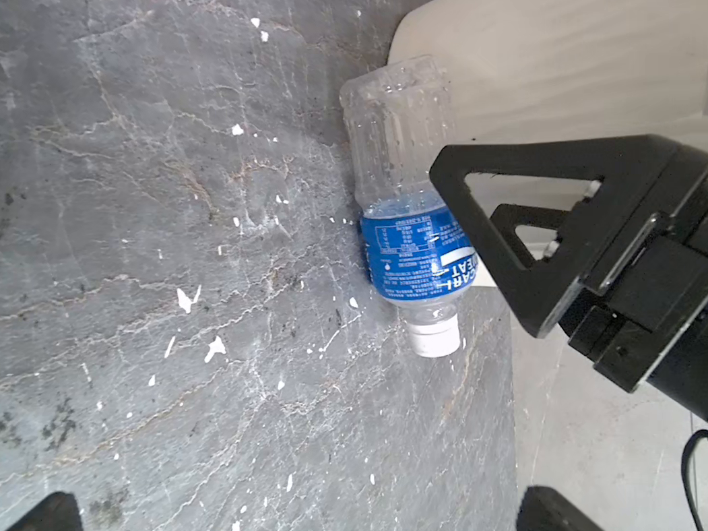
| approach-axis distance from the gripper tips to the bottle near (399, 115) | 178 millimetres. |
| the blue label separation from fingertips | 175 millimetres. |
| left or right from the jaws to the bottle | Right. |
| the bottle vertical displacement from end effector boresight, wrist camera | Up 47 millimetres. |
